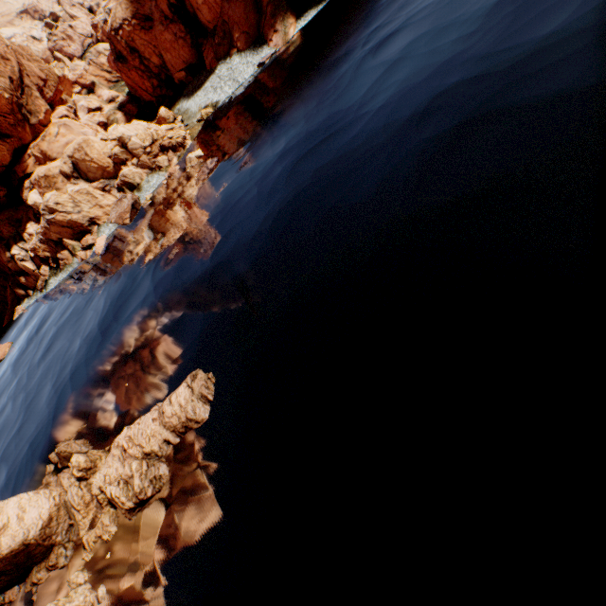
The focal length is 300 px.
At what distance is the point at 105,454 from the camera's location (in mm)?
13023

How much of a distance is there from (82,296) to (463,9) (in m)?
36.0

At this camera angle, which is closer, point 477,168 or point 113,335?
point 477,168

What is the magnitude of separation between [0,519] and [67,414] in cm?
717

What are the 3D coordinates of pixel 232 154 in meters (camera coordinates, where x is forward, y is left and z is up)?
(25.30, 5.89, 12.37)

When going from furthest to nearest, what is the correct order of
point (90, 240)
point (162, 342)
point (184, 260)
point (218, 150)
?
point (90, 240)
point (218, 150)
point (184, 260)
point (162, 342)

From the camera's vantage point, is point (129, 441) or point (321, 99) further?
point (321, 99)

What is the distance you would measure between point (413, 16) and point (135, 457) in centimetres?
2748

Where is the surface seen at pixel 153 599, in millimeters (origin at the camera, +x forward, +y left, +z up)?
(8383, 4126, -8213)

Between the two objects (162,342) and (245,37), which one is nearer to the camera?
(162,342)

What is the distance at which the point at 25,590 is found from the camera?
1178 cm

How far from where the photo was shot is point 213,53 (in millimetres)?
43312

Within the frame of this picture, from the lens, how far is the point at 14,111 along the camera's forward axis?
128 feet

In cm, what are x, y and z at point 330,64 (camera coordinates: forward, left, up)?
(2259, -208, 1776)

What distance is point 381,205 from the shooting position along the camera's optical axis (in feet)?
37.2

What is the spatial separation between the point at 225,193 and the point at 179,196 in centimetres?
920

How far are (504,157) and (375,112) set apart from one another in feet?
27.1

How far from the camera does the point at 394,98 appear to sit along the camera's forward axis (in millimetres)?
14750

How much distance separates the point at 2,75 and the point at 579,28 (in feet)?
191

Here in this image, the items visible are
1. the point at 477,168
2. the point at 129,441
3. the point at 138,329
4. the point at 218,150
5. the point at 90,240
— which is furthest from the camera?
the point at 90,240

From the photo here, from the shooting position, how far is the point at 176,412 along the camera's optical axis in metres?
11.2

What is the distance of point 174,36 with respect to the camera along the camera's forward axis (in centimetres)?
4891

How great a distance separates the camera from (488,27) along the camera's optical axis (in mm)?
13227
